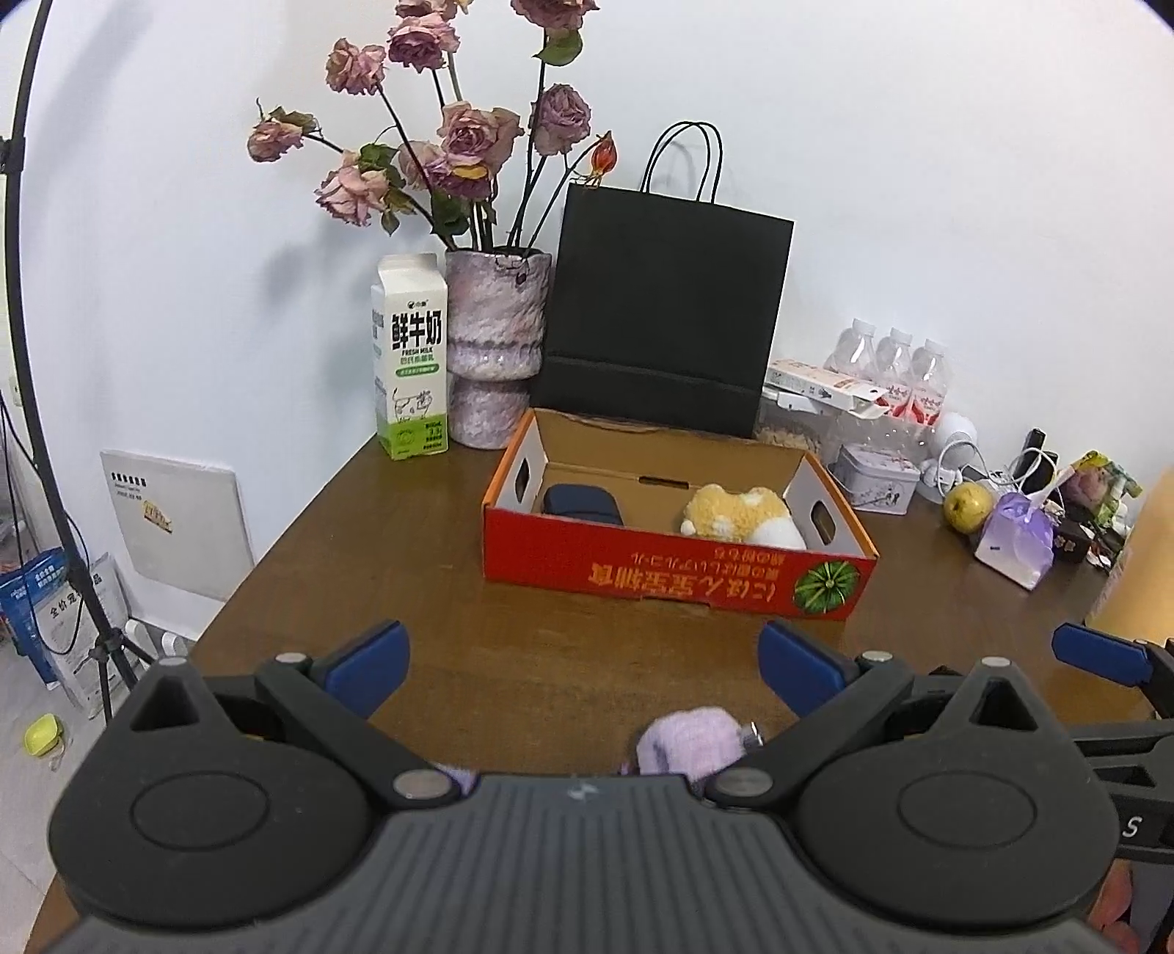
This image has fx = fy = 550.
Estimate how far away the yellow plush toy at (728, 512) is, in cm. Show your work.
Real size: about 10.5 cm
Endpoints: (683, 508), (793, 520)
Size in pixels = sqrt((793 - 683)^2 + (520 - 508)^2) = 111 px
Distance = focal length * real size / size in pixels = 550 * 10.5 / 111 = 52.0 cm
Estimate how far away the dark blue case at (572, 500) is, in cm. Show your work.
Real size: about 7.2 cm
Endpoints: (543, 496), (618, 508)
Size in pixels = sqrt((618 - 543)^2 + (508 - 496)^2) = 76 px
Distance = focal length * real size / size in pixels = 550 * 7.2 / 76 = 52.1 cm
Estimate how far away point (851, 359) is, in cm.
66.1
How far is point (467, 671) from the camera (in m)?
0.353
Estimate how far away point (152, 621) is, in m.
1.050
